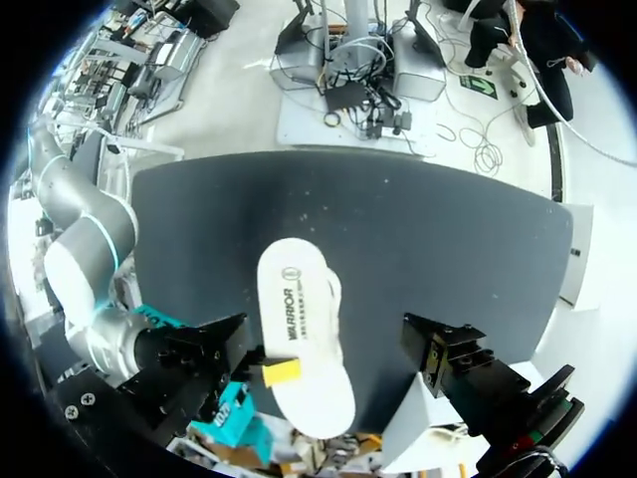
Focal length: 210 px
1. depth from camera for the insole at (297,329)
18.6 cm
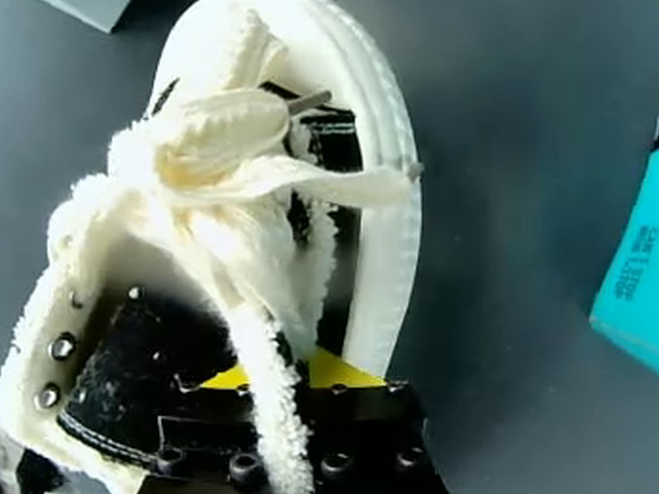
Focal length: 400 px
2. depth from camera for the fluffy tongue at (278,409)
8.0 cm
